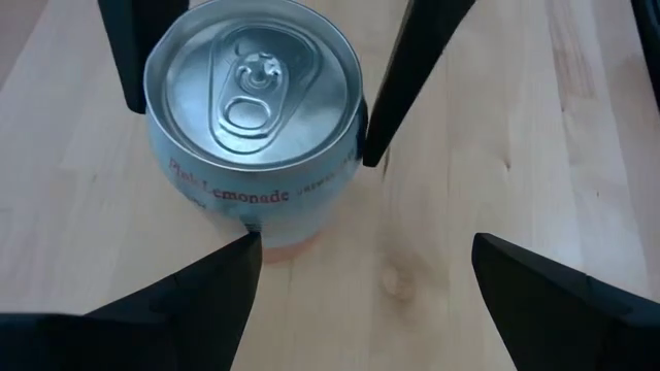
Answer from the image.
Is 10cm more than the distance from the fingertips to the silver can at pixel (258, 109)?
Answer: yes
